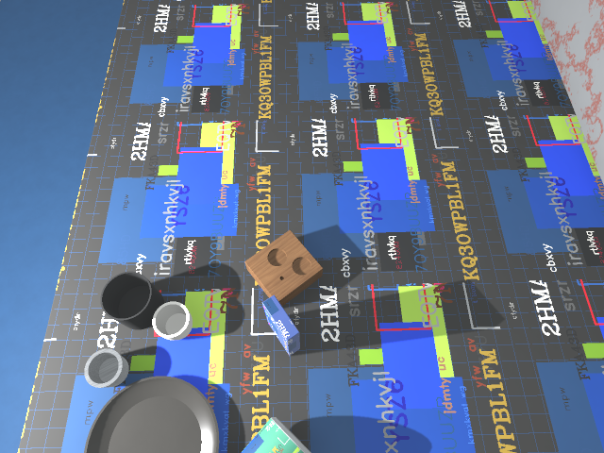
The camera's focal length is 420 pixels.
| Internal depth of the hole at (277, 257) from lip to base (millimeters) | 6 |
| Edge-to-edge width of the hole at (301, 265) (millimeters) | 29 |
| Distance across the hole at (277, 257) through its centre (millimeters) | 29 |
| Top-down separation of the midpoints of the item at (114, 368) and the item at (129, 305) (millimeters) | 94 |
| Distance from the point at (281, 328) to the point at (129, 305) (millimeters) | 259 |
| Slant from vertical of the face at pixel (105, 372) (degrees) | 90 |
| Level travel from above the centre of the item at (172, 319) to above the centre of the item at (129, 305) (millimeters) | 64 |
